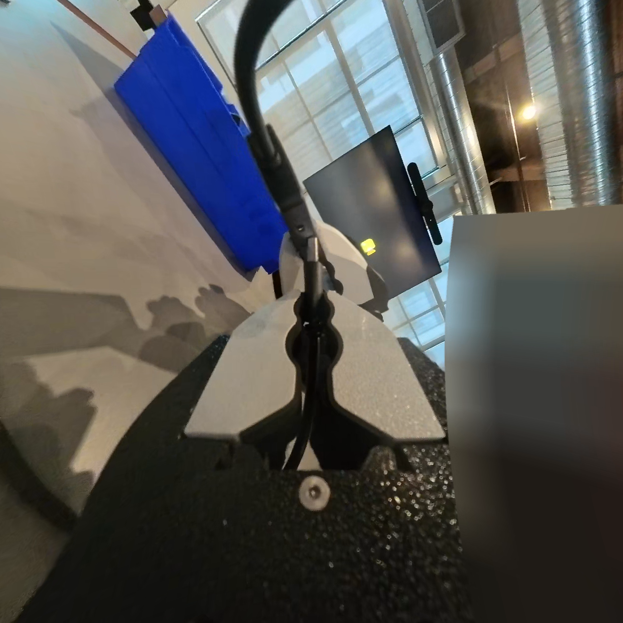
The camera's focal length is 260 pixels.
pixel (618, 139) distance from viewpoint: 188 cm
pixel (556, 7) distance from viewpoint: 163 cm
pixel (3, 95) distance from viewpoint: 16 cm
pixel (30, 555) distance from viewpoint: 8 cm
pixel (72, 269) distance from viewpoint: 14 cm
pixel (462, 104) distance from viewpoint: 295 cm
